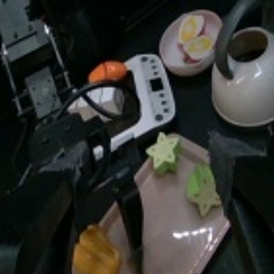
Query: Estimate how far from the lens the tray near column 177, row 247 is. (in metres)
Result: Around 0.393 m
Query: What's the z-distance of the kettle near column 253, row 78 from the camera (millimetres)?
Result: Around 406 mm
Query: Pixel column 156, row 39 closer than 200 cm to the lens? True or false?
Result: True
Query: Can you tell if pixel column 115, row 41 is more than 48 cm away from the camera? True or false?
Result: True
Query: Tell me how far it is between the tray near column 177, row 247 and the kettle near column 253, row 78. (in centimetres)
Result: Around 19.5 cm
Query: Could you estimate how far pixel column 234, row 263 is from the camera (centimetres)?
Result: Around 35.5 cm
